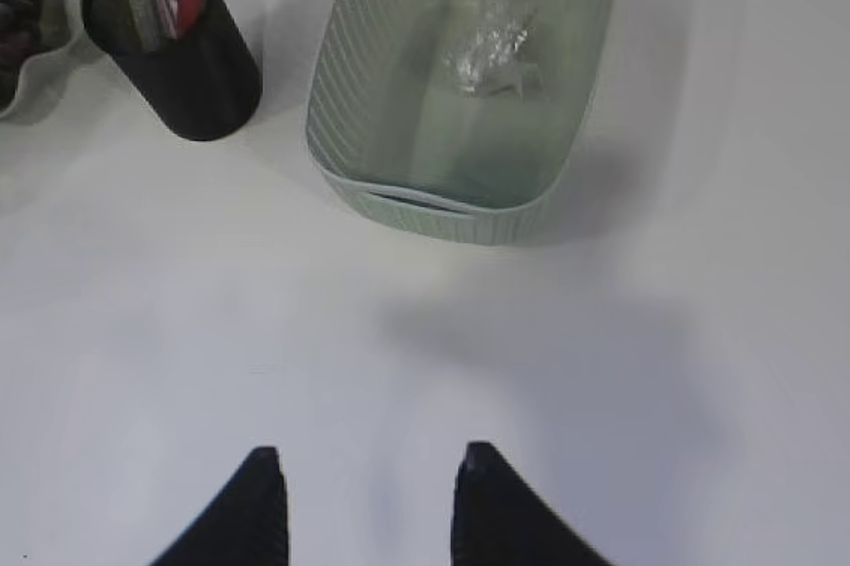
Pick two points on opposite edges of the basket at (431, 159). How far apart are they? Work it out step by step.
Physical span ≈ 17.4 cm
Opposite edges: (317, 62), (581, 120)
Apparent span = sqrt((581 - 317)^2 + (120 - 62)^2) = 270 px
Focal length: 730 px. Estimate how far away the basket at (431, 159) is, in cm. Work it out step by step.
Distance from the camera = focal length * physical span / apparent span = 730 * 17.4 / 270 = 47.0 cm
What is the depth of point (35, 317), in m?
0.51
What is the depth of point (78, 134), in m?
0.54
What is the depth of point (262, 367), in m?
0.47
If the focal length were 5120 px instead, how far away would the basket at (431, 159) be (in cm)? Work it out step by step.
Distance from the camera = focal length * physical span / apparent span = 5120 * 17.4 / 270 = 330.0 cm
